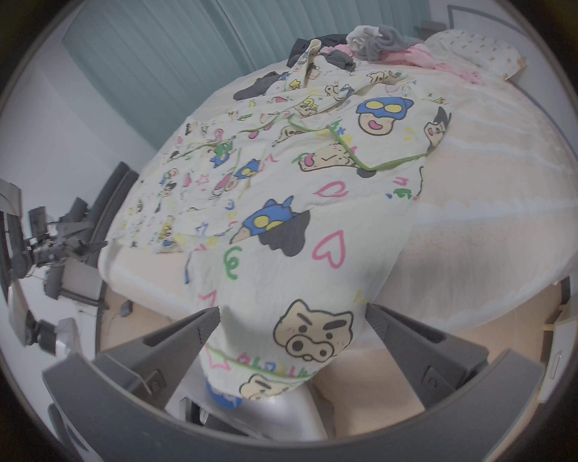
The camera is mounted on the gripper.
<question>Work out how far the surface at 417,277 is from the camera's viewpoint. [centimetres] Round it.</question>
<answer>About 8 cm</answer>
<question>Work out how far the surface at 321,316 is from the camera's viewpoint. [centimetres] Round it.</question>
<answer>About 8 cm</answer>
<question>Work out how far the surface at 177,247 is from the camera's viewpoint. [centimetres] Round it.</question>
<answer>About 15 cm</answer>
<question>Work out how far the surface at 301,296 is from the camera's viewpoint. [centimetres] Round it.</question>
<answer>About 9 cm</answer>
<question>Work out how far the surface at 325,97 is from the camera's viewpoint. [centimetres] Round it.</question>
<answer>About 18 cm</answer>
<question>Work out how far the surface at 276,257 is from the camera's viewpoint. [centimetres] Round it.</question>
<answer>About 10 cm</answer>
<question>What's the z-distance of the surface at 335,185 from the camera, in centimetres? Round it.</question>
<answer>About 10 cm</answer>
